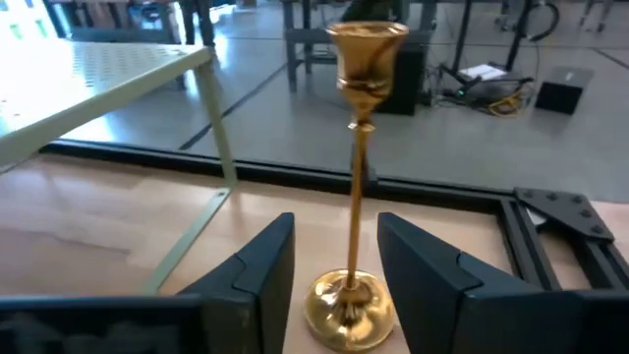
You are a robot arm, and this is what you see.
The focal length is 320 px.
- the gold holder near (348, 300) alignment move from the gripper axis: Right 1.4 cm; down 10.6 cm
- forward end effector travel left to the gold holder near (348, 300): 8.4 cm
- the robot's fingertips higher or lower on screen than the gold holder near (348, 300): Higher
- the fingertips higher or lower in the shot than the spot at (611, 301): Higher
